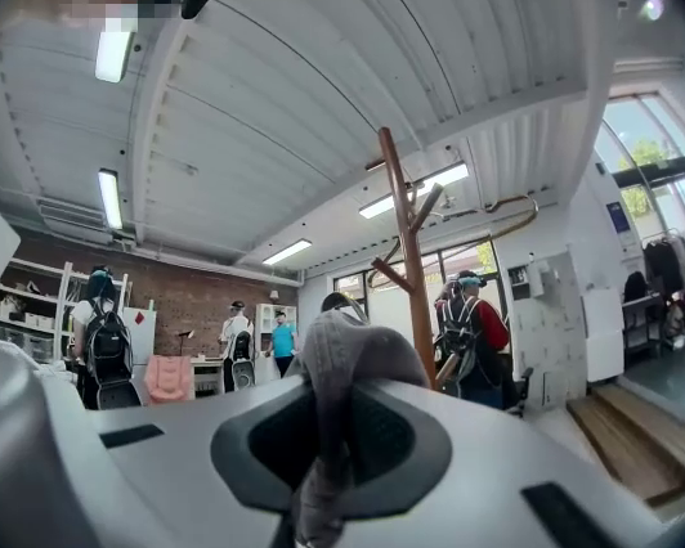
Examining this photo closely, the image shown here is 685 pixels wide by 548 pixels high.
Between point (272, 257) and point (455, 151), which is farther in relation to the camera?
point (272, 257)

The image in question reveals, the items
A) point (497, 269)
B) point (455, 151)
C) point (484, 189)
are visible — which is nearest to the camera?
point (455, 151)

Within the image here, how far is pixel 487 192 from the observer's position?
2.302 m

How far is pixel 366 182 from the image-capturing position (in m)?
1.925

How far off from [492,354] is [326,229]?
288.2 centimetres

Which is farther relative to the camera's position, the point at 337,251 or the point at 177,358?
the point at 337,251

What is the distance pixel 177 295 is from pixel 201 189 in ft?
7.842

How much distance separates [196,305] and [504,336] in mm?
4655

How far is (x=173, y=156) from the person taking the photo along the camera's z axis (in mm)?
1425

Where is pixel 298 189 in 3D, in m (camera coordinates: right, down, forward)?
(-0.544, -1.046, 2.256)

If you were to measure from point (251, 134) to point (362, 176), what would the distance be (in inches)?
45.61

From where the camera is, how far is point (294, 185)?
218.0cm

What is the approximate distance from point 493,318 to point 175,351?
4.633 meters

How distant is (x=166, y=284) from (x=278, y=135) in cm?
353.5

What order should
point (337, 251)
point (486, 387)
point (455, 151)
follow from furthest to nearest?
point (337, 251) > point (455, 151) > point (486, 387)

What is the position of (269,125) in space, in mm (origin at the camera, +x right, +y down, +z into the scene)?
(-625, -1304, 1393)

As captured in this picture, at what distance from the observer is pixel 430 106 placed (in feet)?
4.174

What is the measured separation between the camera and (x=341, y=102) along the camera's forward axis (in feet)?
4.159

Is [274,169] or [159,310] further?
[159,310]

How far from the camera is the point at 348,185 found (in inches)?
79.84

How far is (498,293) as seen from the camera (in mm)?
2652

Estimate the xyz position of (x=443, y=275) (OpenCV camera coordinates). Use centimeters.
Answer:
(179.3, 3.2, 323.8)

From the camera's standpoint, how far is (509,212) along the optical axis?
2409mm
